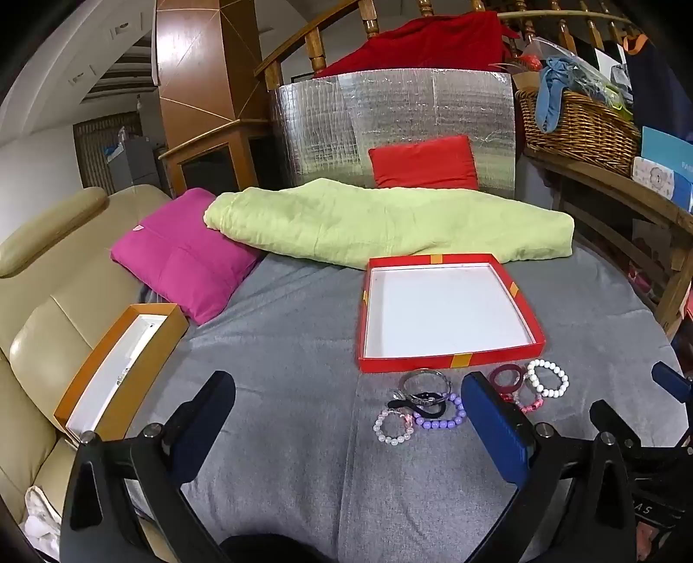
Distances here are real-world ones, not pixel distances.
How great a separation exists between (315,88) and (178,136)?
1.996 feet

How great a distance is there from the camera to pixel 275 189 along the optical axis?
1079 mm

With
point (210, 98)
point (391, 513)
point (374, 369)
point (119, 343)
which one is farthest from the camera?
point (210, 98)

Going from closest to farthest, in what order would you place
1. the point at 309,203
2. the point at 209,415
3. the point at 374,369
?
the point at 209,415, the point at 374,369, the point at 309,203

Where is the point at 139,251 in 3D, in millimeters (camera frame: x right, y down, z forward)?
(-510, -112, 502)

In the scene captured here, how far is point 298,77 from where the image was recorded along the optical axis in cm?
298.2

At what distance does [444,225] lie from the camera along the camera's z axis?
0.549 m

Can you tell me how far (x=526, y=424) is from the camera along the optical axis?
0.063 m

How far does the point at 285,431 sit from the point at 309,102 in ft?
3.686

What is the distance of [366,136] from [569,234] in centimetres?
83.4

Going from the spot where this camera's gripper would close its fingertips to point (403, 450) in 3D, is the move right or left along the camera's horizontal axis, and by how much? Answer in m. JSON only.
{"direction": "right", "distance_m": 0.062}

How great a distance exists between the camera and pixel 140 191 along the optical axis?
77.9cm

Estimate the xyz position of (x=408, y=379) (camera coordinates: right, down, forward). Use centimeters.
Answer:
(8.1, 10.7, 32.7)

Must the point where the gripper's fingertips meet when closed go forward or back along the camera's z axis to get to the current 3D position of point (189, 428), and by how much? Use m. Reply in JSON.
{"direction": "back", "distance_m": 0.066}

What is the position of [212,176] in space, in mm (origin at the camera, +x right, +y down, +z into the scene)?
(-560, -502, 926)

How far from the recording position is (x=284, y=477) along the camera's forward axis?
241 millimetres

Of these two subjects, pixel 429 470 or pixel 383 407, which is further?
pixel 383 407

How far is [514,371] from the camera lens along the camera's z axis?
0.294 m

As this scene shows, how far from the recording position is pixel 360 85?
79.7 cm

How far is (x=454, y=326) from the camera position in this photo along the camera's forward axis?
15.06 inches

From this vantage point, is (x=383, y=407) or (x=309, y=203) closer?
(x=383, y=407)

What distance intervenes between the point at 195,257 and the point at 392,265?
44.2cm

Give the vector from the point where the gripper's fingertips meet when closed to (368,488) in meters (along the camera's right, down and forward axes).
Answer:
(0.024, 0.163, 0.092)

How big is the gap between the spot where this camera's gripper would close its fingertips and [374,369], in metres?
0.223

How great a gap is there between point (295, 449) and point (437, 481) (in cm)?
16.2

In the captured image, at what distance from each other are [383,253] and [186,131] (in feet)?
3.204

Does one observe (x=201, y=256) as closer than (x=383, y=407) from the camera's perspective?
No
